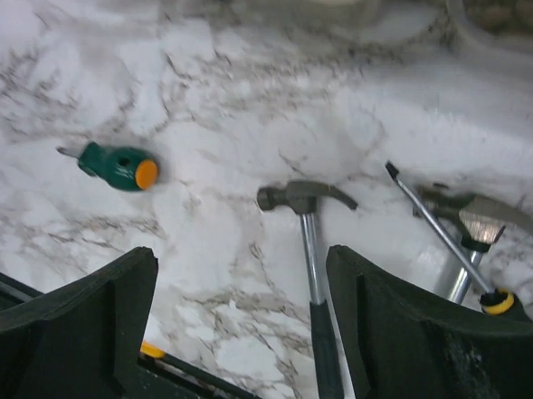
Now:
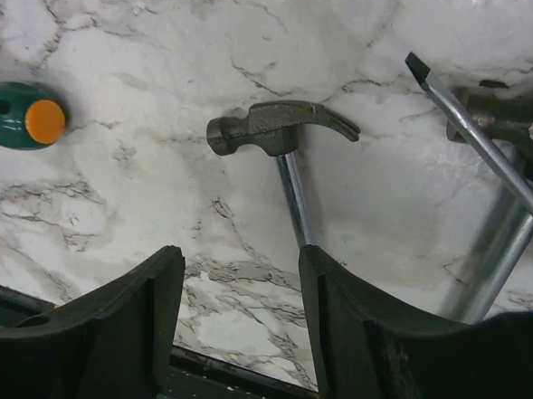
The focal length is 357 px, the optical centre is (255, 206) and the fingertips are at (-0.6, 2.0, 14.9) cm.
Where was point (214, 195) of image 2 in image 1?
[251, 240]
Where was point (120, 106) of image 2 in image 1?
[197, 171]
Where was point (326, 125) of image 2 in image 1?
[336, 198]
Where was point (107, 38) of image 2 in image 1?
[198, 128]
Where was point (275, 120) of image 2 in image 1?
[303, 192]
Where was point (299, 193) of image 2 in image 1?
[314, 243]
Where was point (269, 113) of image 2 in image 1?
[300, 187]
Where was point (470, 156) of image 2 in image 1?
[428, 230]
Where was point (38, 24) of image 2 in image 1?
[154, 114]
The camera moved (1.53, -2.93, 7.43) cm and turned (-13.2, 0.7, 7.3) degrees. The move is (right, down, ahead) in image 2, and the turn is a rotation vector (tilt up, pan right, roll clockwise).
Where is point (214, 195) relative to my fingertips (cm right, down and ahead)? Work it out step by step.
In image 1: (251, 240)
Lens distortion: small
Without the rotation = (251, 240) rotated by (13.2, -0.7, -7.3) degrees = (246, 158)
Disparity in y = 158 − 195 = -37 px
Pixels from centre = 158 − 206 = -48 px
Depth = (focal length × move down − pixels from centre × move ahead) ÷ disparity = (357 × (-2.93) − (-48) × 7.43) ÷ (-37) = (-1046.01 − (-356.64)) ÷ (-37) = -689.37 ÷ (-37) = 18.6 cm
Right of the camera = (x − centre x) × depth ÷ focal length = (214 − 255) × 18.6 ÷ 357 = -2.1 cm
Down from the camera = (y − centre y) × depth ÷ focal length = (195 − 206) × 18.6 ÷ 357 = -0.6 cm
Offset = (right, down, depth) − fingertips = (-2.1, -0.6, 18.6) − (-0.6, 2.0, 14.9) = (-1.5, -2.6, 3.7) cm
Would closing now pinch that exact spot? no
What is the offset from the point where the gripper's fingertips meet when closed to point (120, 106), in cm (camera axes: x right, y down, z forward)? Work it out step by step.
In image 1: (197, 171)
Lens distortion: small
Without the rotation = (197, 171) rotated by (13.2, -0.7, -7.3) degrees = (180, 93)
Disparity in x = 180 − 120 = 60 px
Pixels from centre = 180 − 255 = -75 px
Depth = (focal length × move right − pixels from centre × move ahead) ÷ disparity = (357 × 1.53 − (-75) × 7.43) ÷ 60 = (546.21 − (-557.25)) ÷ 60 = 1103.46 ÷ 60 = 18.4 cm
Right of the camera = (x − centre x) × depth ÷ focal length = (120 − 255) × 18.4 ÷ 357 = -7.0 cm
Down from the camera = (y − centre y) × depth ÷ focal length = (106 − 206) × 18.4 ÷ 357 = -5.2 cm
Offset = (right, down, depth) − fingertips = (-7.0, -5.2, 18.4) − (-0.6, 2.0, 14.9) = (-6.4, -7.2, 3.5) cm
Would closing now pinch that exact spot? no
